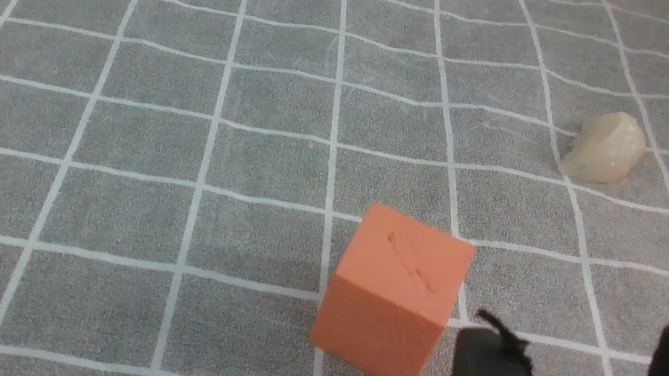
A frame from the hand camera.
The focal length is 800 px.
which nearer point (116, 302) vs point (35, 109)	point (116, 302)
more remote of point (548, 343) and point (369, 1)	point (369, 1)
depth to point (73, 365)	8.7 in
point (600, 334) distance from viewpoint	11.1 in
